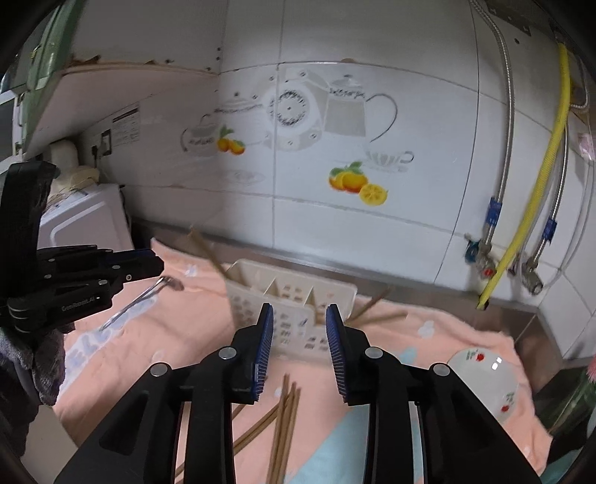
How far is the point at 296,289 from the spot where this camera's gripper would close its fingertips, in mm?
236

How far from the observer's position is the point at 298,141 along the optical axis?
347 mm

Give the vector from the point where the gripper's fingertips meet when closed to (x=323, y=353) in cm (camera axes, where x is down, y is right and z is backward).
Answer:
(12.2, 3.9, -20.9)

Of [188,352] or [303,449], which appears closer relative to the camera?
[303,449]

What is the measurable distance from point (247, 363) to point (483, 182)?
15.82 inches

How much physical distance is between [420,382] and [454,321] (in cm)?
40.2

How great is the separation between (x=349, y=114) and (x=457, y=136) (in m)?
0.174

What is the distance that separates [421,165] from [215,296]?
48.0 cm

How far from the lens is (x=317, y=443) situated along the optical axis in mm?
238

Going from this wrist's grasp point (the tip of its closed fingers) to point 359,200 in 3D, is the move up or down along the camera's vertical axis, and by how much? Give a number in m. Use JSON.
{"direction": "up", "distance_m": 0.123}

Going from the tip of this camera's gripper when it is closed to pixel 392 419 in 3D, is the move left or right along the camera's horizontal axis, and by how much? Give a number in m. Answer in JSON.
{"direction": "right", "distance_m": 0.026}

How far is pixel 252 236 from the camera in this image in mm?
474

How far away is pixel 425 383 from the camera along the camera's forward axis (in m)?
0.064

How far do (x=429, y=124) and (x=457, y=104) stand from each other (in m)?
0.065

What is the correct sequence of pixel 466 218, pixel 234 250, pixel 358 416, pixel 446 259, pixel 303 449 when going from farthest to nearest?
pixel 234 250 → pixel 446 259 → pixel 466 218 → pixel 358 416 → pixel 303 449

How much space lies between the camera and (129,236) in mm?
522

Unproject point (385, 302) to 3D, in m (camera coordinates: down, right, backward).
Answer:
(0.092, 0.165, -0.401)

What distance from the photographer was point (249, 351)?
7.9 centimetres

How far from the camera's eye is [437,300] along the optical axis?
0.369 metres

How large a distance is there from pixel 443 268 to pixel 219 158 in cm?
47.7

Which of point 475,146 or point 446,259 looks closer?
point 475,146

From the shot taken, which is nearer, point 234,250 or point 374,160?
point 374,160

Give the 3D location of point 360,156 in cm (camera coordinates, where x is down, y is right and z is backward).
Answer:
(-15.2, 9.8, -32.8)

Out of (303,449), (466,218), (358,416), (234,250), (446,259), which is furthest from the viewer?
(234,250)

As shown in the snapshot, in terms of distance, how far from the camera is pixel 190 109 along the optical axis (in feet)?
1.217

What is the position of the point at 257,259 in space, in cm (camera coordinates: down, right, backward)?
(1.2, -8.1, -46.2)

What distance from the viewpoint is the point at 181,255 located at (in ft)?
1.753
